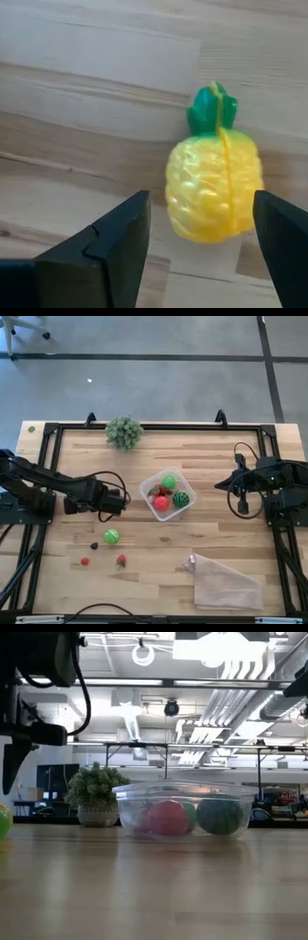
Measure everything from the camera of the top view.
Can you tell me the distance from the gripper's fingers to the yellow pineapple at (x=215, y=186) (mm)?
13mm.
